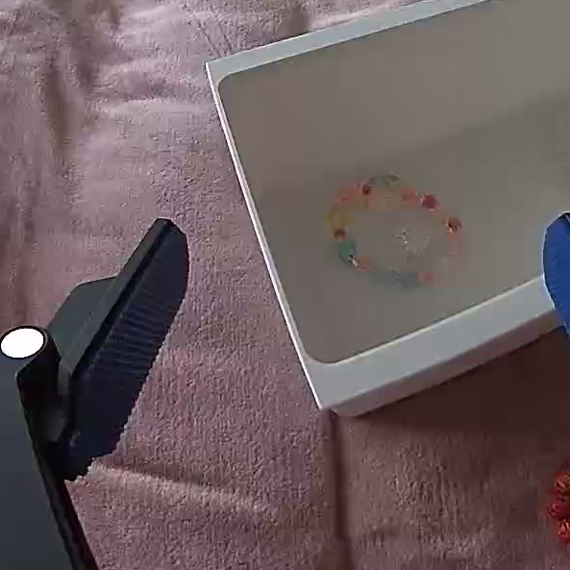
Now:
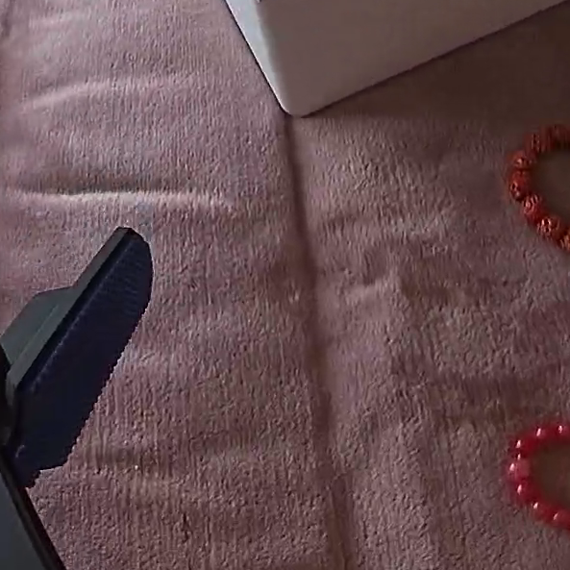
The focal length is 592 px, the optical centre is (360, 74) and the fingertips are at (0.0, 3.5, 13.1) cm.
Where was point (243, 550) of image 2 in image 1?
out of view
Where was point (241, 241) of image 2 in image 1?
[283, 547]
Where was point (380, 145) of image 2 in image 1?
[427, 463]
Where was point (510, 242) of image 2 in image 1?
[540, 558]
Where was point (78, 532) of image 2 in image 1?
out of view
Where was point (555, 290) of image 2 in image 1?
out of view
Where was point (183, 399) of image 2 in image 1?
out of view
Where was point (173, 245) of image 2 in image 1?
[216, 546]
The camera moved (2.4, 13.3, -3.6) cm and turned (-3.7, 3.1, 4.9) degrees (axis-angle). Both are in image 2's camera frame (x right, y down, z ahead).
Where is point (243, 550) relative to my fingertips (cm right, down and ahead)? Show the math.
In image 1: out of view, so can't triangulate
Depth by eye ≈ 16.3 cm
Right of the camera ≈ -4.3 cm
Down from the camera ≈ 17.6 cm
From the fingertips = (right, down, depth) − fingertips = (-4.3, 17.6, 16.3) − (0.0, 3.5, 13.1) = (-4.3, 14.1, 3.2) cm
Between the fingers? no
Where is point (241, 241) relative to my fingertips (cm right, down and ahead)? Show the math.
In image 1: (283, 547)
Lens distortion: too large to triangulate
Depth by eye ≈ 25.6 cm
Right of the camera ≈ -5.4 cm
Down from the camera ≈ 7.5 cm
From the fingertips = (right, down, depth) − fingertips = (-5.4, 7.5, 25.6) − (0.0, 3.5, 13.1) = (-5.4, 4.0, 12.5) cm
Between the fingers? no
